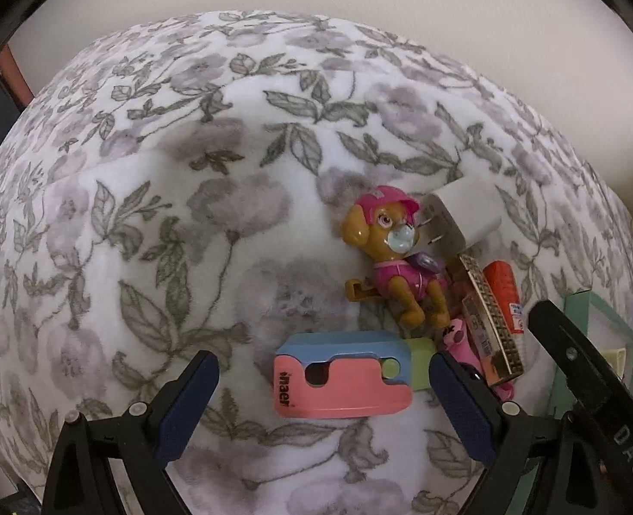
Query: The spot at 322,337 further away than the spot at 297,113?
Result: No
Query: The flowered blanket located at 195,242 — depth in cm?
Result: Around 14.8 cm
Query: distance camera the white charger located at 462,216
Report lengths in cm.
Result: Around 14.0 cm
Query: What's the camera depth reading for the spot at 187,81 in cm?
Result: Around 19.5 cm
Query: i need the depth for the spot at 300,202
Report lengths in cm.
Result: Around 16.0 cm
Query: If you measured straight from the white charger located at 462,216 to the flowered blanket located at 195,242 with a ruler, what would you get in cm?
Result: Around 16.0 cm
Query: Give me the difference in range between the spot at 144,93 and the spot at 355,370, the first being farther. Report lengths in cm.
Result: Around 7.4 cm
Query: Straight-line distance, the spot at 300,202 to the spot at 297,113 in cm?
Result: Around 8.1 cm
